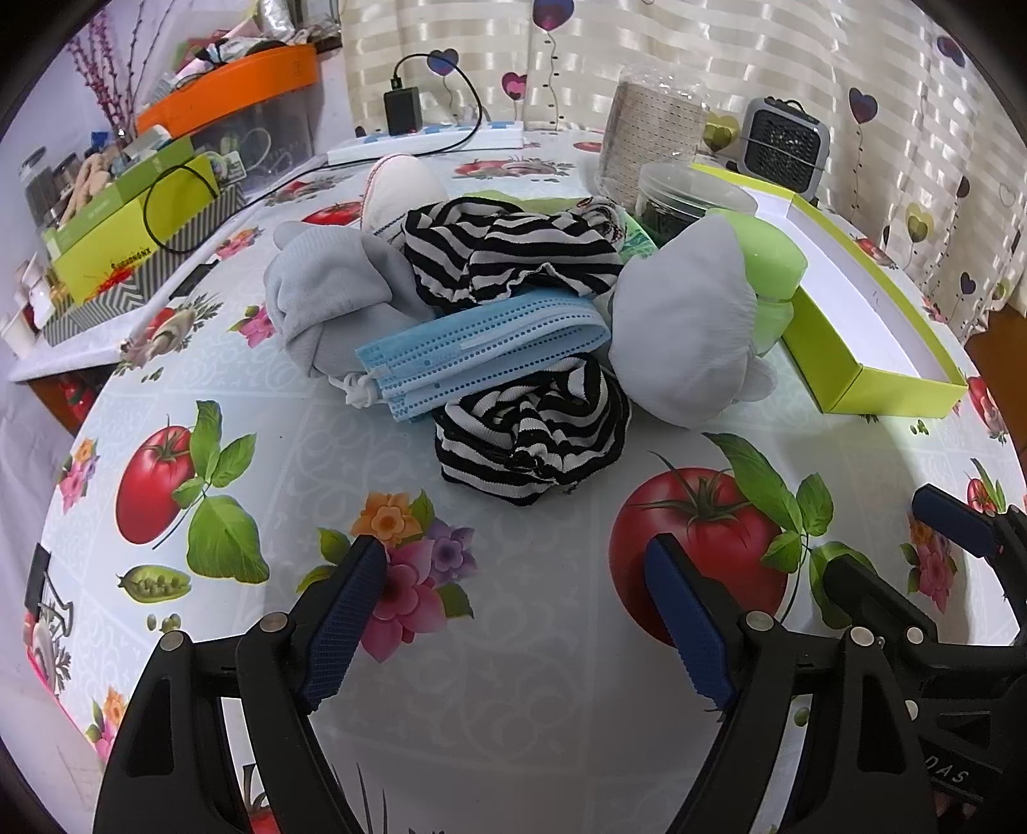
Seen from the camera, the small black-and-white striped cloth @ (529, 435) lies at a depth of 11.8 centimetres.
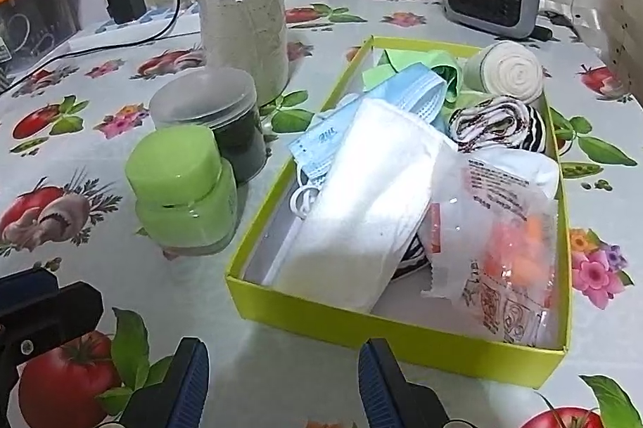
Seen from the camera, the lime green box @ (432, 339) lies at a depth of 16.3 centimetres.
